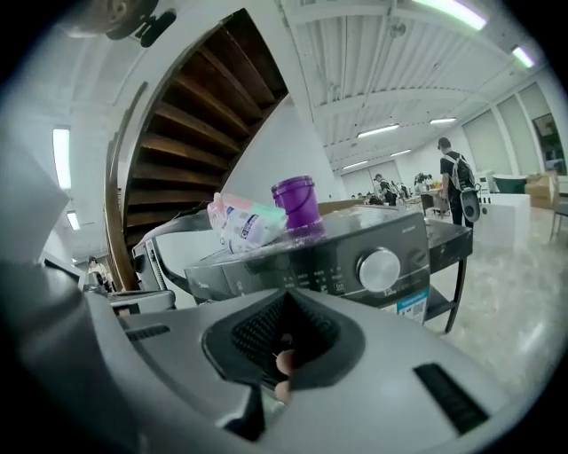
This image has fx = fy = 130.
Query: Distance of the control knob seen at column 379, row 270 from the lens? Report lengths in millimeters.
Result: 163 millimeters.
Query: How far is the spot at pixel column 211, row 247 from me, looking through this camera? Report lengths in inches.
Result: 23.5 inches.
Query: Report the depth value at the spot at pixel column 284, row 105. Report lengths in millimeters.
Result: 1424 millimeters.
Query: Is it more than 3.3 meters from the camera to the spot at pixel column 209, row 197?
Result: No.
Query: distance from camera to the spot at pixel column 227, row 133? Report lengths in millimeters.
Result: 1329 millimeters.
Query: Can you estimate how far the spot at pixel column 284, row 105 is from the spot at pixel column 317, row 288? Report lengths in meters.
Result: 2.100 meters.
